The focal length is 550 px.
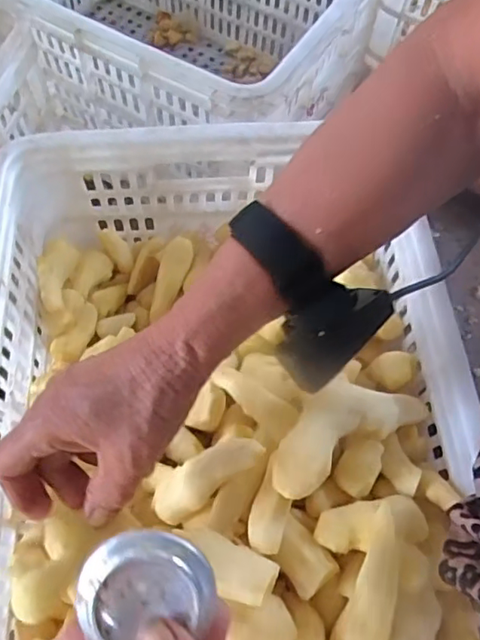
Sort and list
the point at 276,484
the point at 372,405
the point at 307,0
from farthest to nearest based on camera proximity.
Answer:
the point at 307,0 → the point at 372,405 → the point at 276,484

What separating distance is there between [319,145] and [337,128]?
0.013 m

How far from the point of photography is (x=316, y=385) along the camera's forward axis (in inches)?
12.44

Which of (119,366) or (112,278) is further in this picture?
(112,278)

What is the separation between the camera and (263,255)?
29.3 centimetres

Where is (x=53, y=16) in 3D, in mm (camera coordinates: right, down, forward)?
(-190, -308, 533)

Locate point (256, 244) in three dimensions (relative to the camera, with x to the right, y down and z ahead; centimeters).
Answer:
(0.9, -4.1, 29.4)

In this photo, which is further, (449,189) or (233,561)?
(233,561)

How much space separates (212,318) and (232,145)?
0.244 m

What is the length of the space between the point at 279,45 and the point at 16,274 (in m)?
0.631

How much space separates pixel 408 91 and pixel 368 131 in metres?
0.027

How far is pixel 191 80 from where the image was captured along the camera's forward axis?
503 mm

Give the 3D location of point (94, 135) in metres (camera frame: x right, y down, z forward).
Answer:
(-0.125, -0.159, 0.462)

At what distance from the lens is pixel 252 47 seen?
0.882 m

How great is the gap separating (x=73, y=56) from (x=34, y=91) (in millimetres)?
60

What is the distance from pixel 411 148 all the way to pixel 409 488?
0.774 ft

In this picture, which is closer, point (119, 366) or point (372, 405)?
point (119, 366)

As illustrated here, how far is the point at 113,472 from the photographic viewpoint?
0.997 ft

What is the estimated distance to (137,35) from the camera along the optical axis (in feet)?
3.002

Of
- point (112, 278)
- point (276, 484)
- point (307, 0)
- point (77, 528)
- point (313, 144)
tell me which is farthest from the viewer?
point (307, 0)

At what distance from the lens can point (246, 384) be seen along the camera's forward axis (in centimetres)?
42.3

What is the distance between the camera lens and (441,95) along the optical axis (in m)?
0.265

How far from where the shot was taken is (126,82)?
572 millimetres
